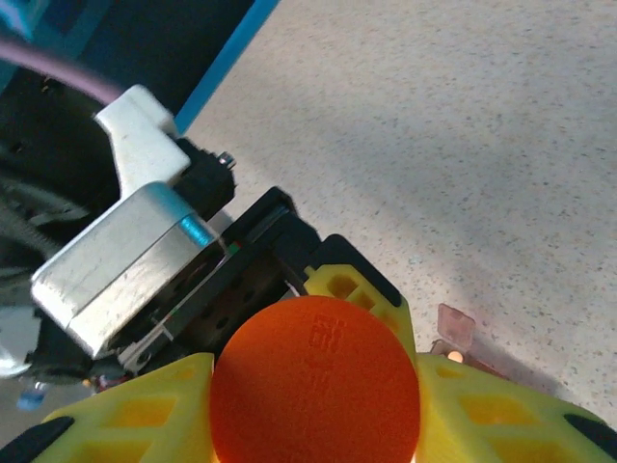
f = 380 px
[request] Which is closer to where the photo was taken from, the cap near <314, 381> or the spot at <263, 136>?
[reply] the cap near <314, 381>
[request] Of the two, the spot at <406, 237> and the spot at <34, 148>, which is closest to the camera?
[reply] the spot at <34, 148>
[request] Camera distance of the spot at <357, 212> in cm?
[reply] 40 centimetres
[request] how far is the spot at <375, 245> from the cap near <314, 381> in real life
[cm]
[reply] 31 centimetres
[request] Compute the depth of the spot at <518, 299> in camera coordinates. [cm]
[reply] 29 centimetres
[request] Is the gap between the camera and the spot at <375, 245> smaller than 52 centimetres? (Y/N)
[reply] Y
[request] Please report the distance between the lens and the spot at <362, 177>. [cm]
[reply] 41 centimetres
